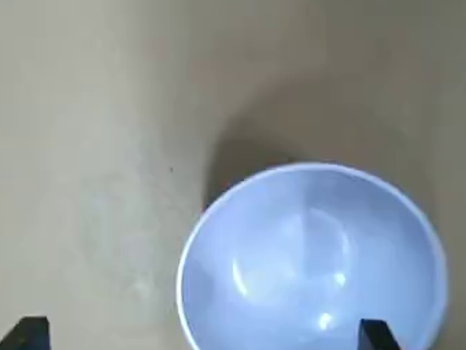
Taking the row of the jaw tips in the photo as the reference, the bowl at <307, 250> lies above it.
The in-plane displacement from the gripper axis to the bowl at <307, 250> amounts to 4.7 cm to the right and 2.1 cm down.
